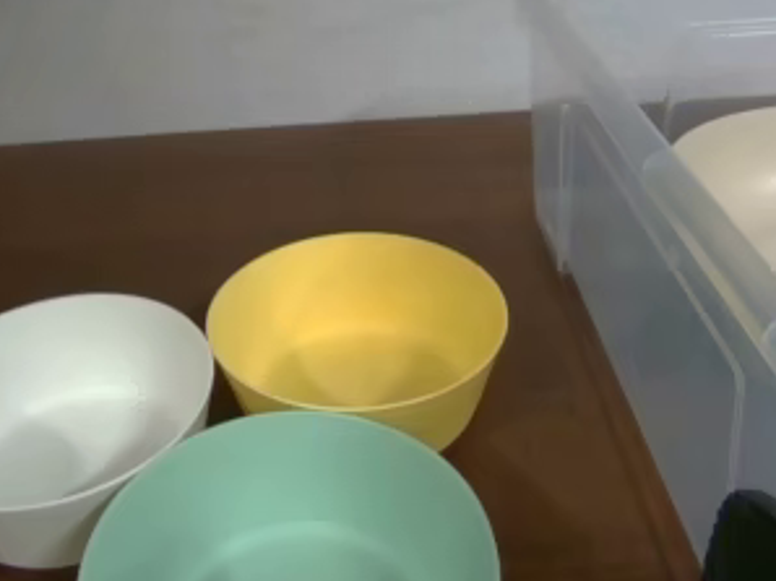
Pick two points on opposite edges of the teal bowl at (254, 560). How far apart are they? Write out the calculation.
True span ≈ 11.9 cm
Edge pixels: (84, 560), (496, 560)
Span in pixels = 496 - 84 = 412 px
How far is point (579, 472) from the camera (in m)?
0.320
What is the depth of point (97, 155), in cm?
60.3
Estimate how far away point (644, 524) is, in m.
0.297
